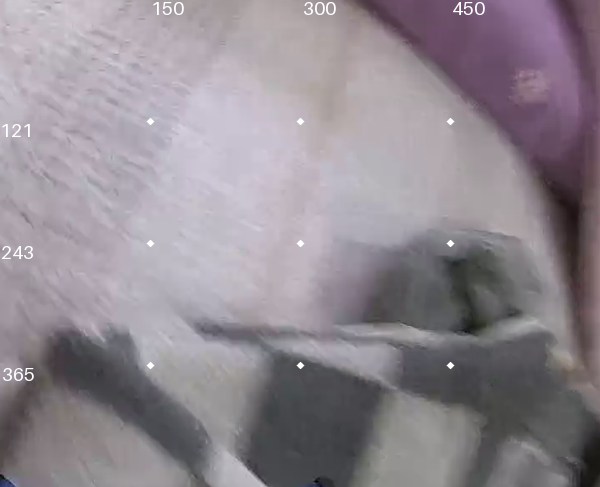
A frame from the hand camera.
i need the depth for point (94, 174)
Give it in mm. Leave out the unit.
163
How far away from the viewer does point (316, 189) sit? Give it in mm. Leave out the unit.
227
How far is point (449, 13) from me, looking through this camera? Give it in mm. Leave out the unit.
326
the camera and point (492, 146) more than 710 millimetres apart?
no
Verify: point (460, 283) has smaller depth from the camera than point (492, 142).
yes
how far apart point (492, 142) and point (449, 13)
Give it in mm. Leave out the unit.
95
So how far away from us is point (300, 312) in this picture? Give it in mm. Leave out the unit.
201
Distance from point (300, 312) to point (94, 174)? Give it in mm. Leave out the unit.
92
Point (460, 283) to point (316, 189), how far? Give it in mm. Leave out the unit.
76
